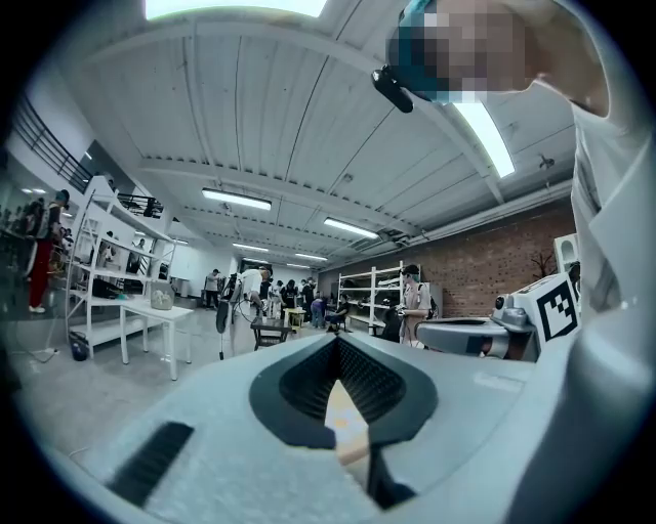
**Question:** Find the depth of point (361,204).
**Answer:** 278.0 centimetres.

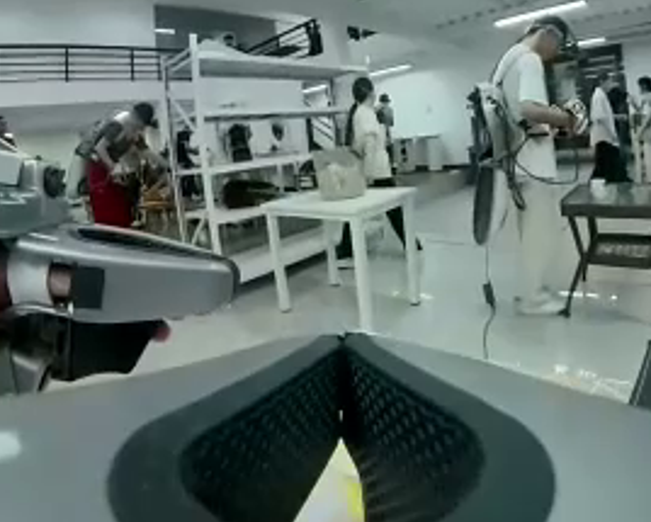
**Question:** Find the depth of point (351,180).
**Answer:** 214.1 centimetres.

